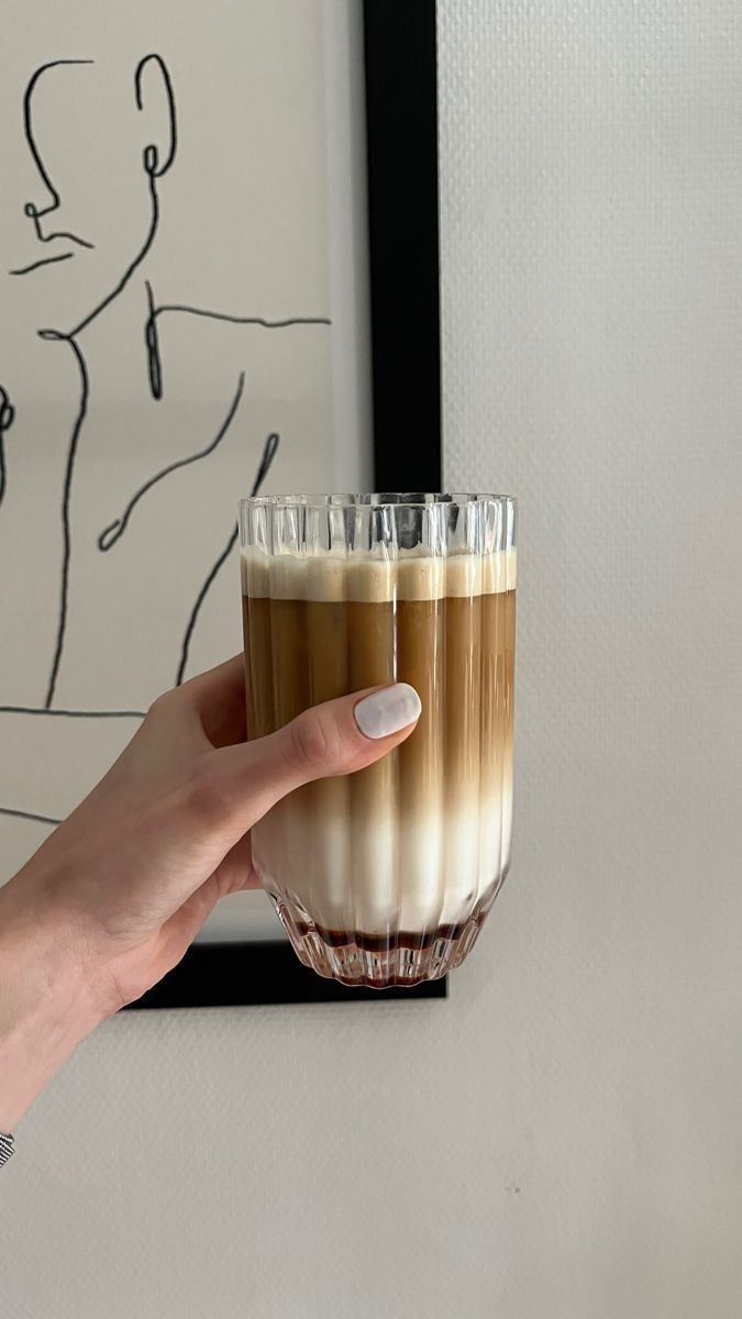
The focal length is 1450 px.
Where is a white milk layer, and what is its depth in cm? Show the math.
Pixel: (385, 864)
Edges: (257, 866), (509, 858)
Apparent span = √((509 - 257)² + (866 - 858)²) = 252 px
Real span ≈ 6.6 cm
Depth = focal length · real span / apparent span = 1450 · 6.6 / 252 = 38.0 cm
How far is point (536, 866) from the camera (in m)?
0.59
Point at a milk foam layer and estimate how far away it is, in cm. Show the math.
Pixel: (374, 575)
Edges: (242, 578), (513, 575)
Apparent span = √((513 - 242)² + (578 - 575)²) = 271 px
Real span ≈ 7.0 cm
Depth = focal length · real span / apparent span = 1450 · 7.0 / 271 = 37.5 cm
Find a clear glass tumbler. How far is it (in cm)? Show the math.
Pixel: (454, 767)
Edges: (379, 495), (395, 982)
Apparent span = √((395 - 379)² + (982 - 495)²) = 487 px
Real span ≈ 12.7 cm
Depth = focal length · real span / apparent span = 1450 · 12.7 / 487 = 37.8 cm
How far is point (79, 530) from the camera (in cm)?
55.9
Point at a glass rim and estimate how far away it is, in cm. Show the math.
Pixel: (376, 499)
Edges: (239, 501), (517, 499)
Apparent span = √((517 - 239)² + (501 - 499)²) = 278 px
Real span ≈ 9.0 cm
Depth = focal length · real span / apparent span = 1450 · 9.0 / 278 = 46.9 cm
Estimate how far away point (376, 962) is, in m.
0.40
